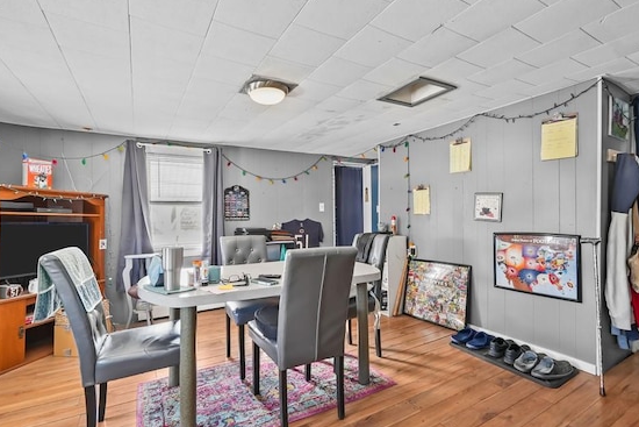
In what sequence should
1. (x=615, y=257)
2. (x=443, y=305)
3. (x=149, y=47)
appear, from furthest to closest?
(x=443, y=305) > (x=615, y=257) > (x=149, y=47)

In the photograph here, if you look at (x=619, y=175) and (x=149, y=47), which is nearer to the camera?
(x=149, y=47)

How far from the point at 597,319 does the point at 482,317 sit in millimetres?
1018

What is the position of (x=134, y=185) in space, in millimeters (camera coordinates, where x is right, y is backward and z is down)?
(-2191, -4010, -330)

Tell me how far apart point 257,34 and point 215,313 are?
11.4ft

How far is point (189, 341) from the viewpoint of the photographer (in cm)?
180

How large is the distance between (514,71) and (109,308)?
463cm

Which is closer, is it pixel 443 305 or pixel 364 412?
pixel 364 412

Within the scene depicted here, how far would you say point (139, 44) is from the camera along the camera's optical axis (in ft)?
6.27

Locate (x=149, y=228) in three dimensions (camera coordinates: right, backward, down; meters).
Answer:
(-2.07, -4.12, 0.18)

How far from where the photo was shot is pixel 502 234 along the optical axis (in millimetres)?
3066

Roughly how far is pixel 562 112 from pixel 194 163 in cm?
405

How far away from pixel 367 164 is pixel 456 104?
288 centimetres

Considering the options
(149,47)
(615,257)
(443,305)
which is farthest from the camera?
(443,305)

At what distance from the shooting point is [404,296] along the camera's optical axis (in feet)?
13.2

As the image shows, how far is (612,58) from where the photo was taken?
2129mm

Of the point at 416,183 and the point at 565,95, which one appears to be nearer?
the point at 565,95

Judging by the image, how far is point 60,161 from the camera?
3778mm

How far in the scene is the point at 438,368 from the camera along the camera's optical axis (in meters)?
2.64

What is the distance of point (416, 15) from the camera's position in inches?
64.9

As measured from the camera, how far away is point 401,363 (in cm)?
274

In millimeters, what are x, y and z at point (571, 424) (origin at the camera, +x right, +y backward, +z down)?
(1472, -1907, 1229)

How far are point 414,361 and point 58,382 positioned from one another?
9.15 feet
